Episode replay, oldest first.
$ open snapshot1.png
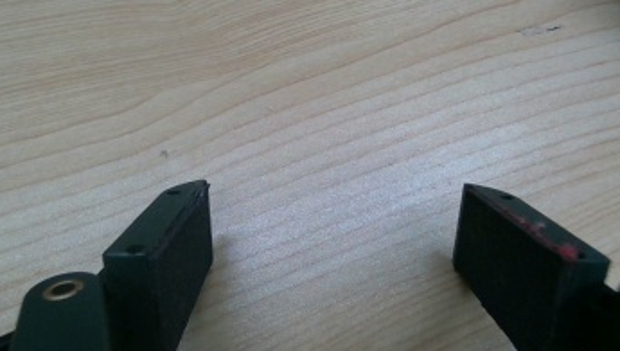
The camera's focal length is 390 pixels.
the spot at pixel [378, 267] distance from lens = 109 mm.
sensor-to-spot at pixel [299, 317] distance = 101 mm.
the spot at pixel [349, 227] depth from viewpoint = 115 mm.
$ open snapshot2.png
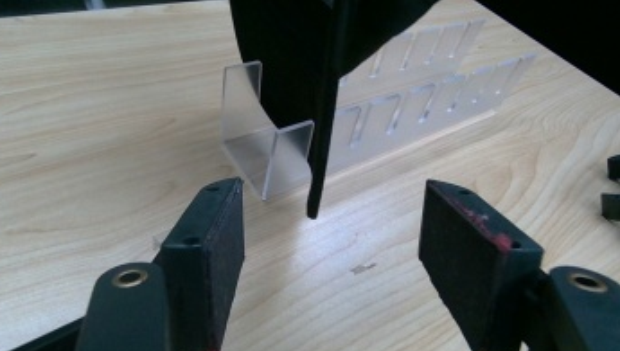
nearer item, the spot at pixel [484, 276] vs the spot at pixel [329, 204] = The spot at pixel [484, 276].
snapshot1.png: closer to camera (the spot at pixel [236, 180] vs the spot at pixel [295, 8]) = The spot at pixel [236, 180].
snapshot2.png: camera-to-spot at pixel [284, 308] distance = 228 mm.
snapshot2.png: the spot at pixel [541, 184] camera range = 357 mm.
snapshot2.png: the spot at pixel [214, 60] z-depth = 373 mm.
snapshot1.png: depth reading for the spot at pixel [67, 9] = 158 mm.
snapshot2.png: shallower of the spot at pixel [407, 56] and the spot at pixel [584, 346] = The spot at pixel [584, 346].
